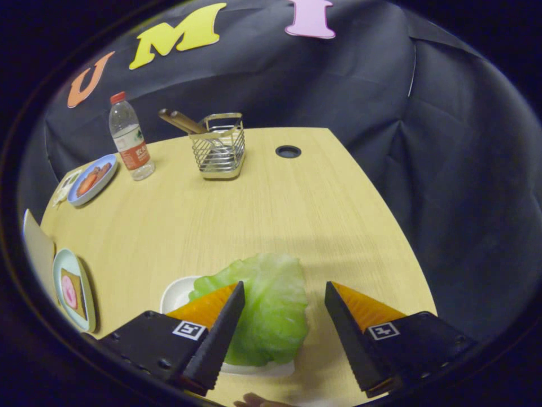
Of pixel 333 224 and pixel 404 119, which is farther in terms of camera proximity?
pixel 404 119

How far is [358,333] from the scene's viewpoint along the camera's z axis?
0.196 feet

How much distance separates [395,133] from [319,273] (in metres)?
0.735

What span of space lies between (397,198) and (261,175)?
24.53 inches

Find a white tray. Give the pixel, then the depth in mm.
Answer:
[177,294], 157 mm

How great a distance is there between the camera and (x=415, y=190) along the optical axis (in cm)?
53.0

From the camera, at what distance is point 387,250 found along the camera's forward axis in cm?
20.6

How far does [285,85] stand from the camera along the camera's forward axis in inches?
19.46

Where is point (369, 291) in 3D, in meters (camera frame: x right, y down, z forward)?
(0.111, 0.117, 0.164)

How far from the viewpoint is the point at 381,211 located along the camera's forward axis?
0.264 metres

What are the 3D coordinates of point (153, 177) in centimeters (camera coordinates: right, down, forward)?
(-26.6, -6.8, 34.1)

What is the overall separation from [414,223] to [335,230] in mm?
561

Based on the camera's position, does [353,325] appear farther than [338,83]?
No

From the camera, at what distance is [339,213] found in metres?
0.261

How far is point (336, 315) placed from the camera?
9.7cm

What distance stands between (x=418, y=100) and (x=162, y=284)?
2.972 ft

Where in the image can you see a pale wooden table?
(283, 226)

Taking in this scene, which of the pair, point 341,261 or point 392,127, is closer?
point 341,261

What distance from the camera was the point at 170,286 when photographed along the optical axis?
0.518ft
